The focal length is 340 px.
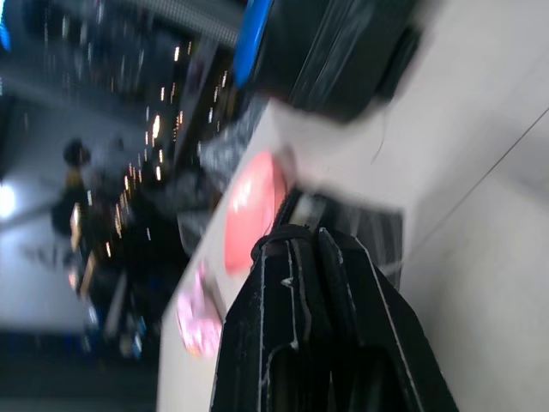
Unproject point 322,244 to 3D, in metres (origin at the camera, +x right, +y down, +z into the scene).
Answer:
(0.013, 0.009, 0.082)

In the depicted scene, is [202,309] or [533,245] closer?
[533,245]

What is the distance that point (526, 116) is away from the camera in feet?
0.568

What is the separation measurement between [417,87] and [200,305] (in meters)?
0.389

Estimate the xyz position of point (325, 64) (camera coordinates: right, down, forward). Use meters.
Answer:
(0.040, -0.102, 0.242)

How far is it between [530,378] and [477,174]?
103mm

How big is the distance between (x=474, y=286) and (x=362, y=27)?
177 millimetres

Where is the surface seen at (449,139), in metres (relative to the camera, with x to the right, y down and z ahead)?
(0.113, -0.042, 0.213)

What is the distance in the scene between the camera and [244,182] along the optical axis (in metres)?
0.451

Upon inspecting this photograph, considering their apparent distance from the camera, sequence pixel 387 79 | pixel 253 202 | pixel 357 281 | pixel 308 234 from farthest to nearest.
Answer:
pixel 253 202 > pixel 387 79 > pixel 308 234 > pixel 357 281

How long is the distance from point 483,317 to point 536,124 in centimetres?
10.1

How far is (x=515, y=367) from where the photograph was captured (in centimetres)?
15.0

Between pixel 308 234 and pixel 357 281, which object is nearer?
pixel 357 281

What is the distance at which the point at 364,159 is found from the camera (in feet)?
0.936

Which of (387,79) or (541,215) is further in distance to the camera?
(387,79)

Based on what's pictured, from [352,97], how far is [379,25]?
5.2 centimetres

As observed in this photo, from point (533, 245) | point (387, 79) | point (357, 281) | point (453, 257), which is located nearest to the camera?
point (357, 281)

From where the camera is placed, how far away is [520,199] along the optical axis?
0.166 metres

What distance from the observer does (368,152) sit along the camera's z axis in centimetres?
28.3

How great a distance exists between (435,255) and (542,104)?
0.313ft

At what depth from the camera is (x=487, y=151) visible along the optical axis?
18.7 centimetres

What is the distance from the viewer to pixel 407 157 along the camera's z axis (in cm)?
24.1

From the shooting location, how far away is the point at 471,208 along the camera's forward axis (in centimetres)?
18.8
